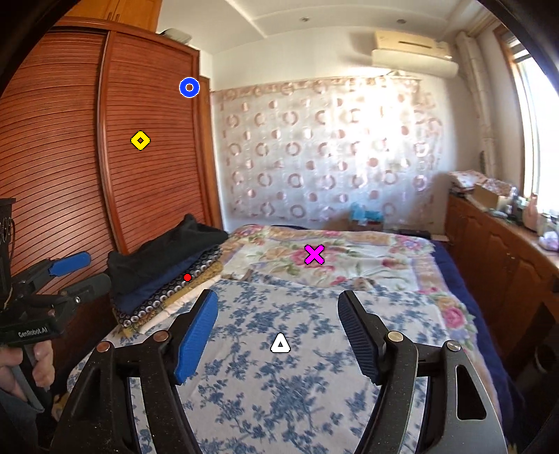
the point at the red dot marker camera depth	0.37 m
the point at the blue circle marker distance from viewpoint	0.96 m
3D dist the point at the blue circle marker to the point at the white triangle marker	1.32 m
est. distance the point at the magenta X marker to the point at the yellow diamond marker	1.05 m
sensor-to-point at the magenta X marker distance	1.18 m
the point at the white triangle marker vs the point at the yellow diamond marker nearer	The point at the white triangle marker
